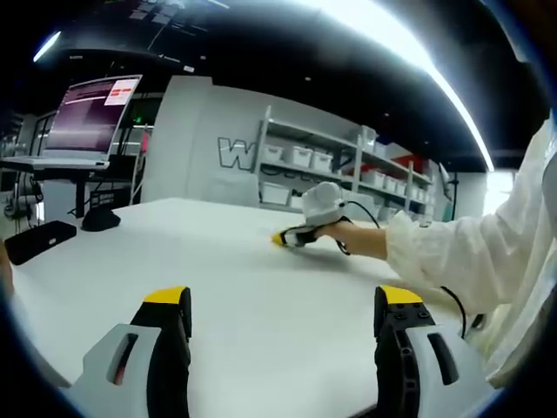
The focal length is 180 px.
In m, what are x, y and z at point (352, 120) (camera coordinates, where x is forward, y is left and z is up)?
(3.467, -1.522, 1.909)

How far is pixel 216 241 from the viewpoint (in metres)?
0.353

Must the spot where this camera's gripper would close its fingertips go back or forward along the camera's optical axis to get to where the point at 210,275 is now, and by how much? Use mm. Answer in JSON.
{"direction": "forward", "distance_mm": 86}

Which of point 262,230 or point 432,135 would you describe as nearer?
point 262,230

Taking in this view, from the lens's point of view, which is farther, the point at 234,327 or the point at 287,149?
the point at 287,149

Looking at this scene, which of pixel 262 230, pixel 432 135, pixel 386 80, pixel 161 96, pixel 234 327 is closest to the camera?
pixel 234 327

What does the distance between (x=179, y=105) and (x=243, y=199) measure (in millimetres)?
2245

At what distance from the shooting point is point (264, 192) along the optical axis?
2.656m

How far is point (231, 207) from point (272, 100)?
278.1cm

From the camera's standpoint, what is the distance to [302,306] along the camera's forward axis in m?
0.179

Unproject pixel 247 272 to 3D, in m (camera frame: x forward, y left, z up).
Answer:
(0.244, 0.048, -0.089)

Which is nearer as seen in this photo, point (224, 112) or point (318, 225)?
point (318, 225)

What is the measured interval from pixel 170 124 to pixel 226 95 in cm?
110.5

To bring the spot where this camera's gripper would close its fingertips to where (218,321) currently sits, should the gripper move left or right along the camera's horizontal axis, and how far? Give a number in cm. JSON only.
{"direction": "left", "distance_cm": 5.2}

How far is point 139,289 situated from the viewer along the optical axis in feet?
0.431

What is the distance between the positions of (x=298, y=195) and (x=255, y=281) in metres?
2.981

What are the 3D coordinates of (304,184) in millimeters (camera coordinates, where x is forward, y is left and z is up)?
(3214, -392, 430)

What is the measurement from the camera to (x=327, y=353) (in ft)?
0.354

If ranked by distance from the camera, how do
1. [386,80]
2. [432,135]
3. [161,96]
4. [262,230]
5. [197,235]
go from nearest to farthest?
1. [197,235]
2. [262,230]
3. [386,80]
4. [161,96]
5. [432,135]

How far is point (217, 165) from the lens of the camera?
2.757m

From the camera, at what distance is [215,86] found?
102.65 inches

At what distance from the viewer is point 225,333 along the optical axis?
0.117 metres

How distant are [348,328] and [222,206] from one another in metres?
0.925

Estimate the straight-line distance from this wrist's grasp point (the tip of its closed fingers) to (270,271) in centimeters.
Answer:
14.3

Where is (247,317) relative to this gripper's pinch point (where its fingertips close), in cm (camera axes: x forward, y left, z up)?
(2.1, 2.9, -4.9)

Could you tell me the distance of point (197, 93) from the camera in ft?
7.870

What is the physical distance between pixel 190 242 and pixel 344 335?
29.8 cm
